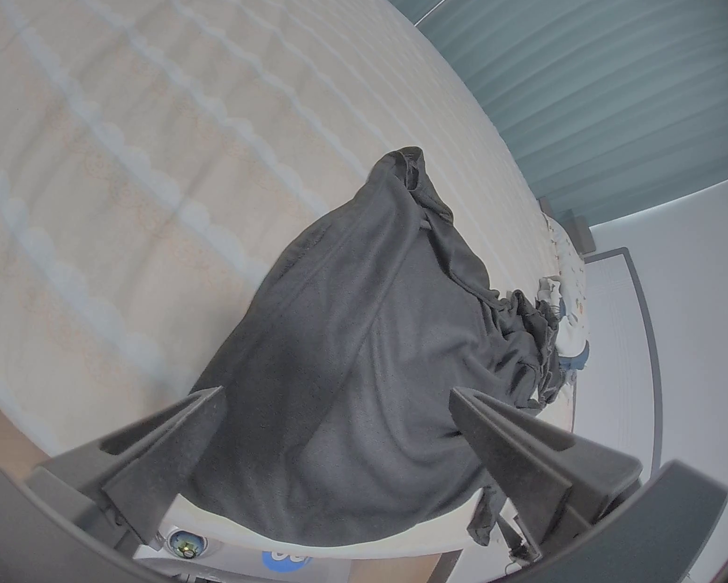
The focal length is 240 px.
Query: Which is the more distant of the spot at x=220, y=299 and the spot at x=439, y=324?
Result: spot at x=439, y=324
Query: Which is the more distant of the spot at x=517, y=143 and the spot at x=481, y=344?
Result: spot at x=517, y=143
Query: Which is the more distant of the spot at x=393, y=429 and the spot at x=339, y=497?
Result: spot at x=393, y=429
